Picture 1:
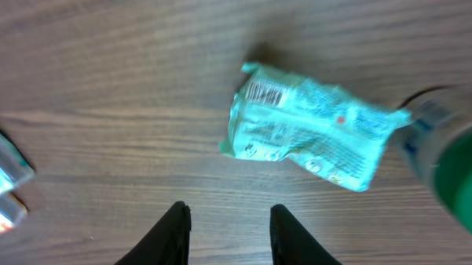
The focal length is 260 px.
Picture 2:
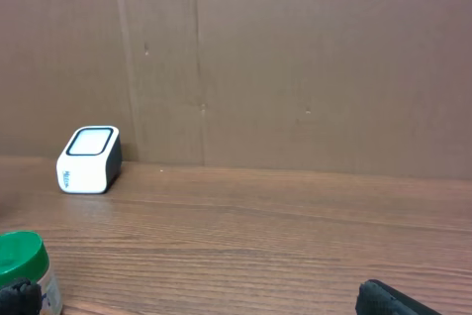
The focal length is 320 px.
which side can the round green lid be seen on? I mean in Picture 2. Left
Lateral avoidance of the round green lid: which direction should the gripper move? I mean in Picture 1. Left
